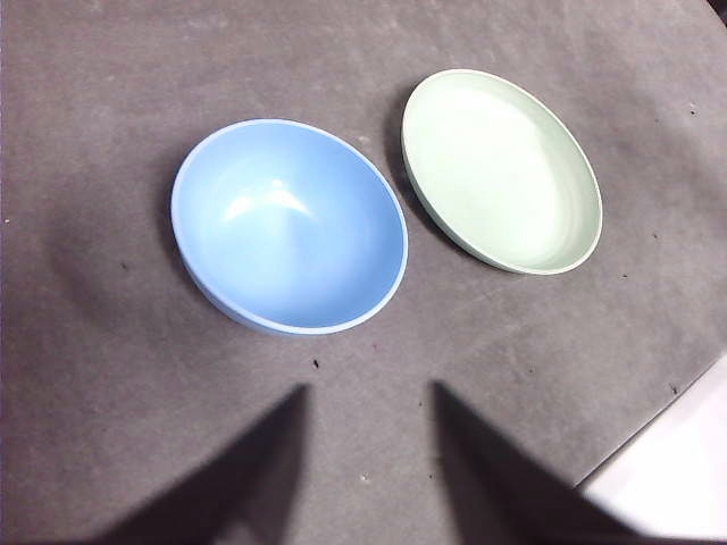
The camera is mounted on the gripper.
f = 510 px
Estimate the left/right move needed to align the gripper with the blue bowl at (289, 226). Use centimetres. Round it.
left by 6 centimetres
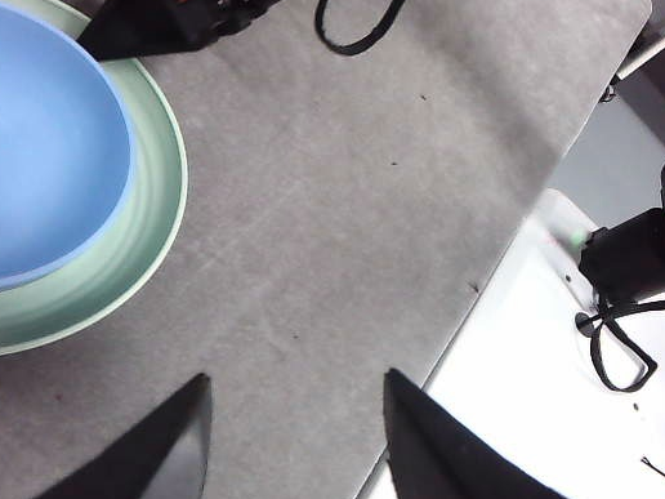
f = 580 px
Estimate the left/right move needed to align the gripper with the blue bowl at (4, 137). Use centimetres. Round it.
left by 15 centimetres
